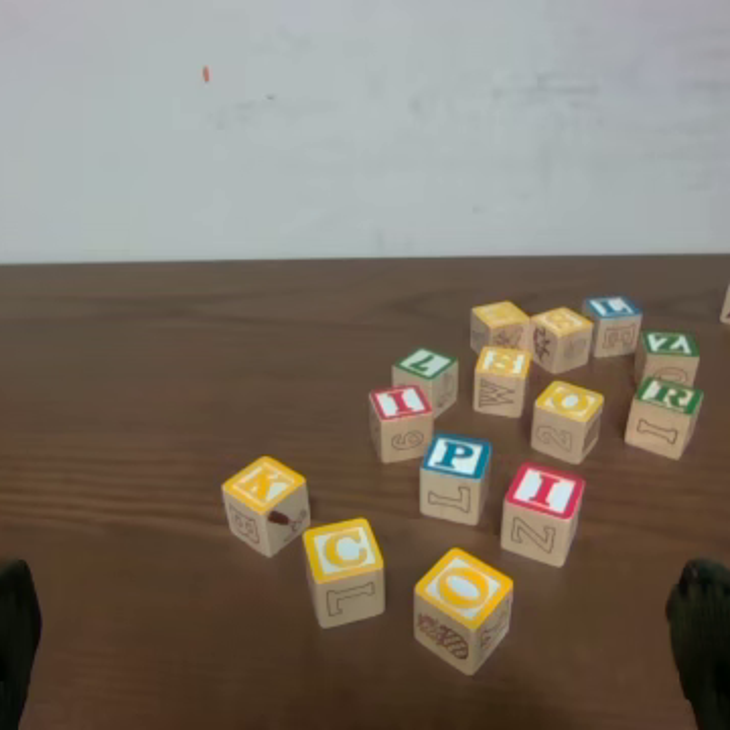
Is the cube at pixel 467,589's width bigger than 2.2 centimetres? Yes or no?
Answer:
yes
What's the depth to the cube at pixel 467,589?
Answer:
approx. 25.7 centimetres
